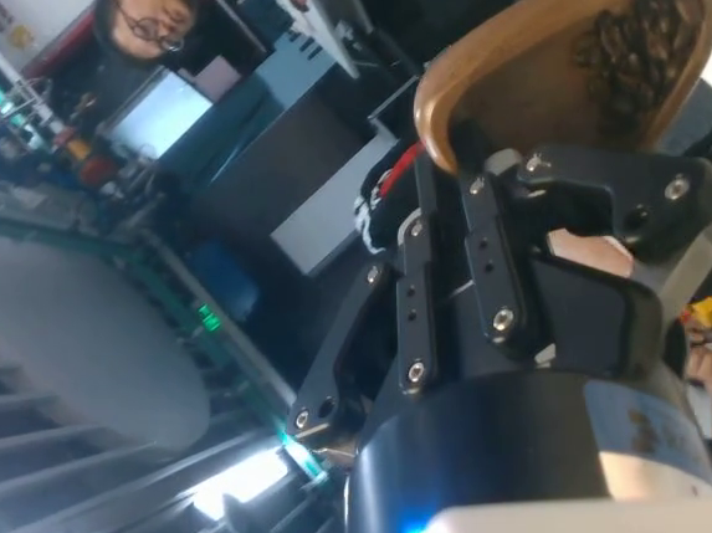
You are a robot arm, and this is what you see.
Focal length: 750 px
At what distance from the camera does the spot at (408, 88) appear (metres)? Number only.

4.067

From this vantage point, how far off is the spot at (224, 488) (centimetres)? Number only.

336.9

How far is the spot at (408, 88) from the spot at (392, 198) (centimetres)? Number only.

184.4

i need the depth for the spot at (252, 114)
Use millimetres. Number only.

4141

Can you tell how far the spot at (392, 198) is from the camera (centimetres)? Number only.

238.7

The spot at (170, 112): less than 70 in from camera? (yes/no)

no

